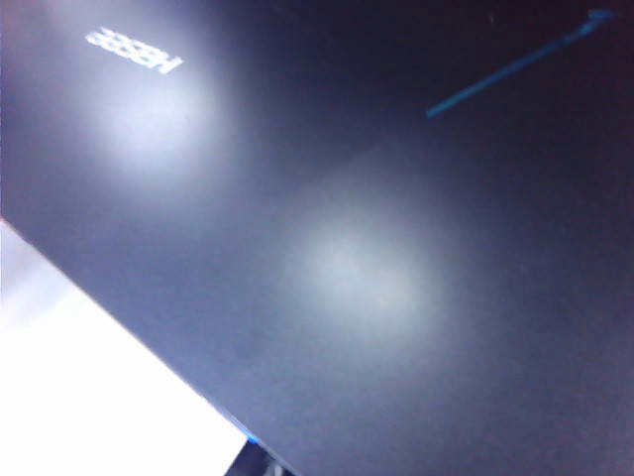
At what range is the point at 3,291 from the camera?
21.5cm

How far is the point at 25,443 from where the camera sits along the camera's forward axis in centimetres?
17.2

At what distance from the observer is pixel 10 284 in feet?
0.711

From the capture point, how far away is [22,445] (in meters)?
0.172

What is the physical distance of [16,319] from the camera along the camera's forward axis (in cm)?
20.5
